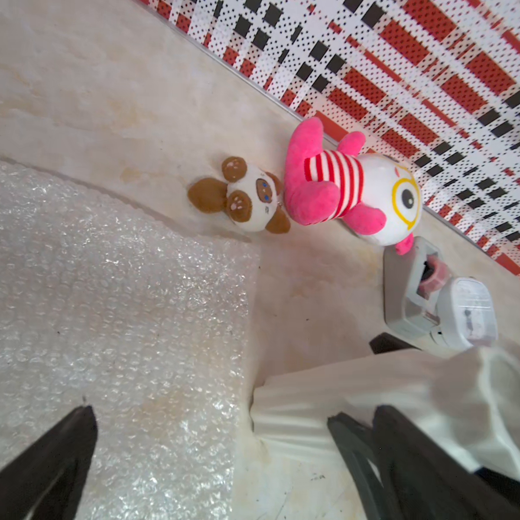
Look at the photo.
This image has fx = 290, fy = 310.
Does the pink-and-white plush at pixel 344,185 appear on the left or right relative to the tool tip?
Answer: right
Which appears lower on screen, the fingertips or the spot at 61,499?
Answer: the spot at 61,499
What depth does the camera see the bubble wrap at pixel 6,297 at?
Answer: around 217 mm
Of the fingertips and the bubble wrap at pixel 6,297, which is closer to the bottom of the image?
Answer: the fingertips
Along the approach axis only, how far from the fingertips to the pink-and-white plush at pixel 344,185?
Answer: around 267 mm
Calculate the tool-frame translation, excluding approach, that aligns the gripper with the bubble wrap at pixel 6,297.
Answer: 166 mm left / 35 mm down
